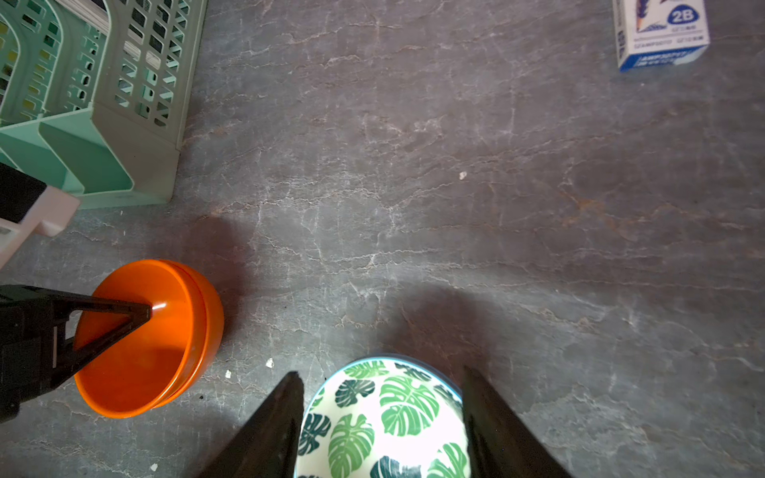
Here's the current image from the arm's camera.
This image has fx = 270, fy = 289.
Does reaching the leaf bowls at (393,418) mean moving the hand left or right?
right
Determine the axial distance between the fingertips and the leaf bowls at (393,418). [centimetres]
around 5.6 centimetres
